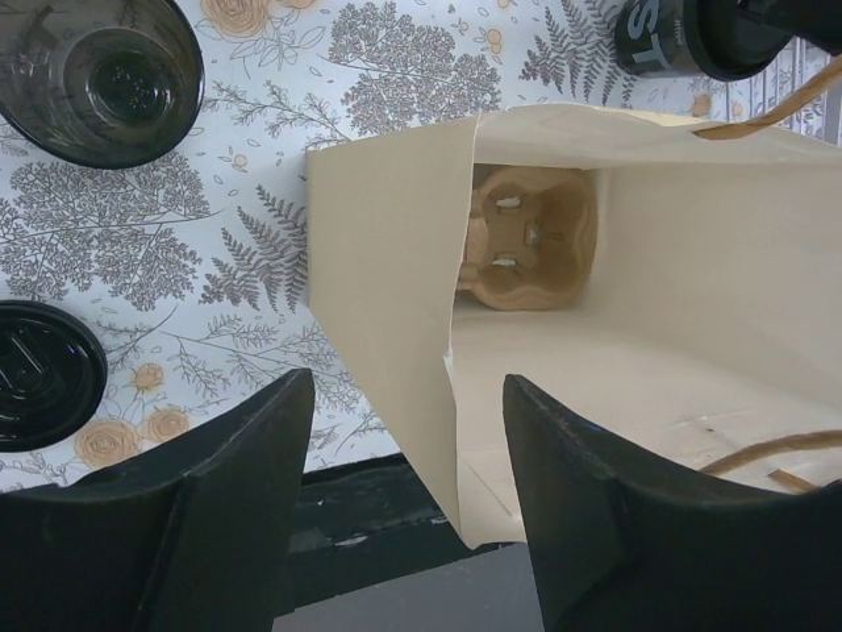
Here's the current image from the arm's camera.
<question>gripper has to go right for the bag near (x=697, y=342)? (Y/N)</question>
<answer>Y</answer>
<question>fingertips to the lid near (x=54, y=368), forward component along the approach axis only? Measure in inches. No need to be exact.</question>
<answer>4 inches</answer>
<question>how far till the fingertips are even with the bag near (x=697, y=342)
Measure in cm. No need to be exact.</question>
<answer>10 centimeters</answer>
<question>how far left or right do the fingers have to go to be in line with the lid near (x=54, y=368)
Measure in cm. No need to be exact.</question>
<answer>left 22 centimeters</answer>
